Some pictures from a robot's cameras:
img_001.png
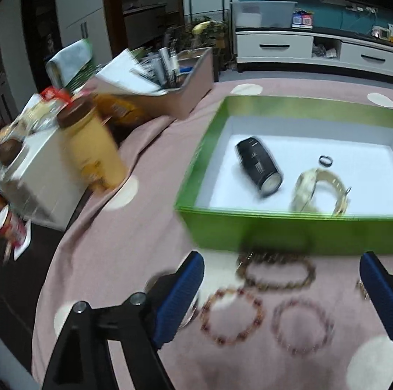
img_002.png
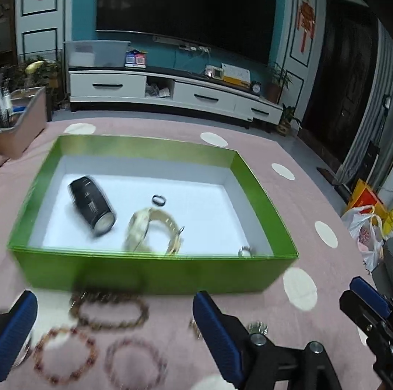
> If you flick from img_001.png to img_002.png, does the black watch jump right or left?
Left.
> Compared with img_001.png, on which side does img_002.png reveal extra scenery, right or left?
Right.
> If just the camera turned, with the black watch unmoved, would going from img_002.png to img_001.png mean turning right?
No.
